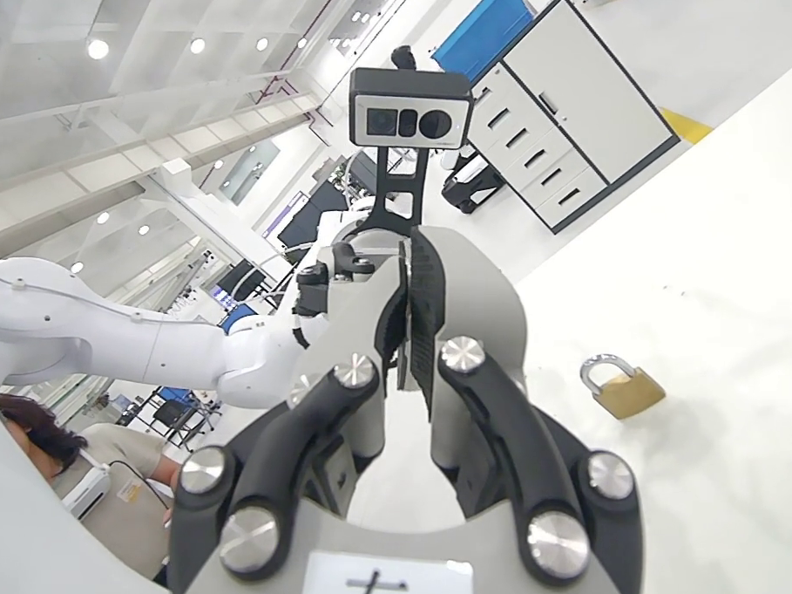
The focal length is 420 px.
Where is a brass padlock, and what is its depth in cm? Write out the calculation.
Pixel: (635, 391)
Endpoints: (601, 405), (634, 368)
Size in the image = √((634 − 601)² + (405 − 368)²) = 50 px
Physical size ≈ 4.1 cm
Distance = focal length × physical size / size in the image = 420 × 4.1 / 50 = 34.4 cm
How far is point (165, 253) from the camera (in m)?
5.556
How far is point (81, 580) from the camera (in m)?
0.342
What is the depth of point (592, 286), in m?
0.492
